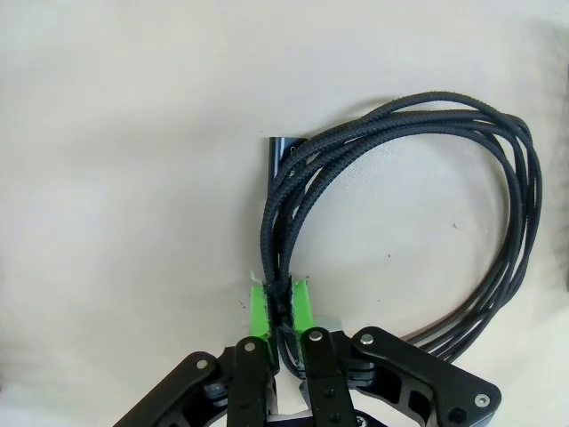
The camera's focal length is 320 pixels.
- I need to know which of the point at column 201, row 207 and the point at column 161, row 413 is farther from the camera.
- The point at column 201, row 207.
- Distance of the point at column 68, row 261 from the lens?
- Approx. 14.6 cm.
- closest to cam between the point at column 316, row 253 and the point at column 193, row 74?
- The point at column 193, row 74.
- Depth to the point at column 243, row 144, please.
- Approx. 14.2 cm.
